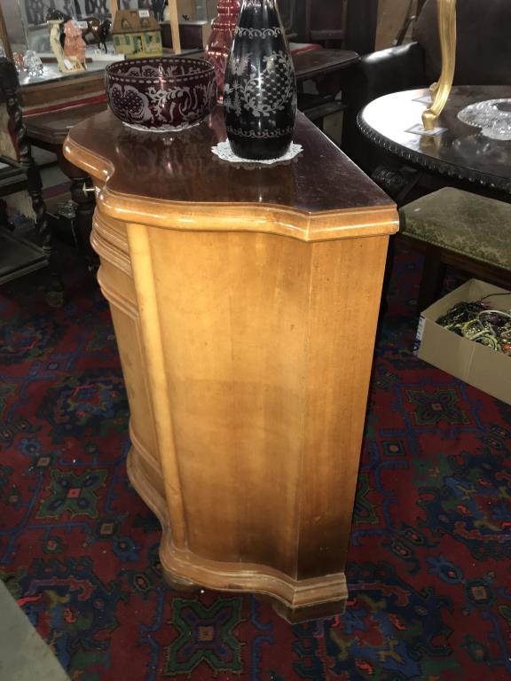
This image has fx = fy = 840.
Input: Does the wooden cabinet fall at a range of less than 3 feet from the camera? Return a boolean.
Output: false
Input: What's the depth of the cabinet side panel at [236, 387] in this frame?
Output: 5 feet
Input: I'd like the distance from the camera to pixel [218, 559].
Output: 5 feet
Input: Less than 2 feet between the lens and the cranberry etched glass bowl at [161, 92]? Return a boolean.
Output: false
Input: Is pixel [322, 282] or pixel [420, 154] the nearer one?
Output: pixel [322, 282]
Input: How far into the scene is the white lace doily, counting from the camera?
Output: 4 feet
